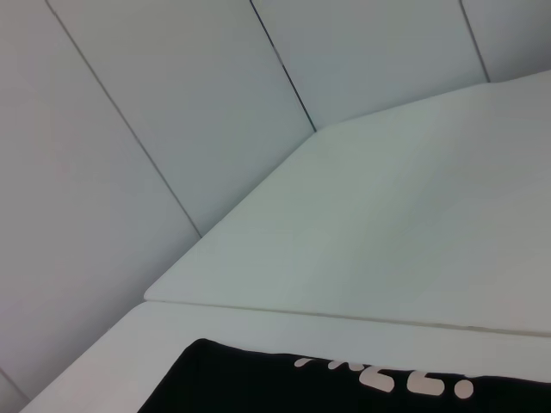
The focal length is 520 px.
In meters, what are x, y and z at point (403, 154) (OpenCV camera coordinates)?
(0.198, -0.087, 0.841)

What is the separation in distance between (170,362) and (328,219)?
29.5 centimetres

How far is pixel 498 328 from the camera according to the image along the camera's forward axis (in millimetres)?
432

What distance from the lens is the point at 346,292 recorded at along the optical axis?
581 millimetres

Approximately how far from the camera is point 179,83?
98.2cm

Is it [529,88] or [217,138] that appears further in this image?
[217,138]

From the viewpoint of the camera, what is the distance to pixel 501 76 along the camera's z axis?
91.3 centimetres

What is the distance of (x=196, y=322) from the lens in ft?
2.302

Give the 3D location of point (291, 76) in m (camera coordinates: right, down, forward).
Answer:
(0.024, -0.294, 1.160)

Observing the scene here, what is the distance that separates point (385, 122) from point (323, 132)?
0.192 m

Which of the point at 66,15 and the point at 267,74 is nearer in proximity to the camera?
the point at 66,15

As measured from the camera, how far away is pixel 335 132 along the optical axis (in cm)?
112.7

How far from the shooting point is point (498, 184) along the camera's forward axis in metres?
0.621

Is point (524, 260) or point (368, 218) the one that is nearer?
point (524, 260)

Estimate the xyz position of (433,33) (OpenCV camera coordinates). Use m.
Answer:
(0.271, -0.310, 0.933)

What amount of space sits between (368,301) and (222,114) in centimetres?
60.9

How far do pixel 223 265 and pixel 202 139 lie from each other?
304mm

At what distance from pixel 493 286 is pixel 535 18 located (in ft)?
1.821

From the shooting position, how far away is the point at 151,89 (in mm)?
945

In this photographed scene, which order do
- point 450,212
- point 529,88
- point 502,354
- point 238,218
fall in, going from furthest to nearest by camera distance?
point 238,218
point 529,88
point 450,212
point 502,354

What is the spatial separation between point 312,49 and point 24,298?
0.714 metres

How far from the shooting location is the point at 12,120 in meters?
0.797

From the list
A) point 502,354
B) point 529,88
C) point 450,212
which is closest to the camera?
point 502,354
